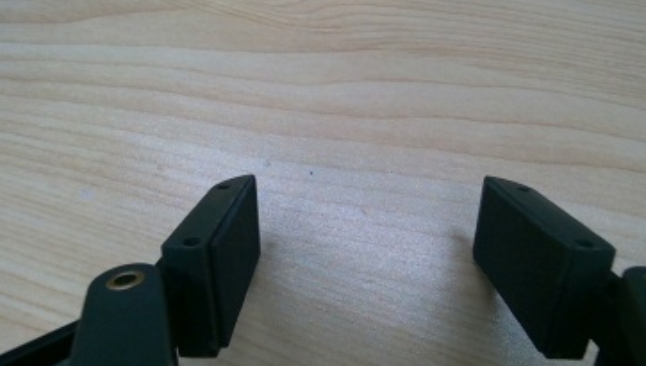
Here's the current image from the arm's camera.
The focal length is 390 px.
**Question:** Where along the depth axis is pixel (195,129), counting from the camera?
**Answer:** Looks like 129 mm.

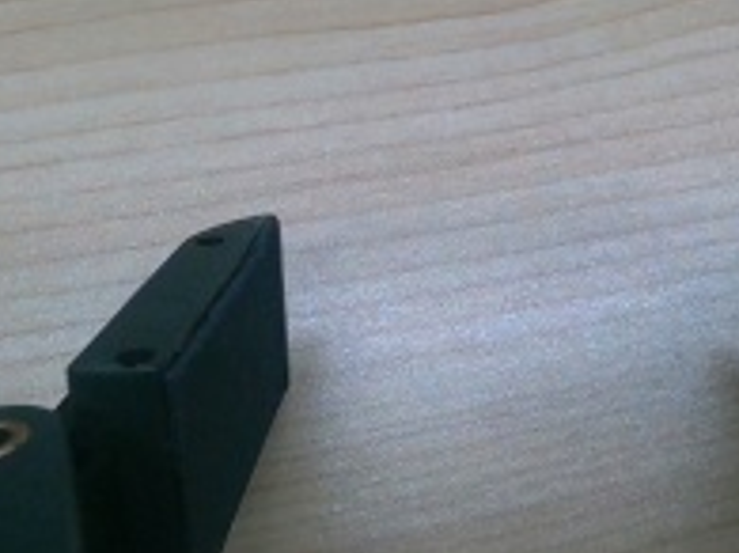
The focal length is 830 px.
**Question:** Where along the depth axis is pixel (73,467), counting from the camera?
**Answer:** Looks like 70 mm.

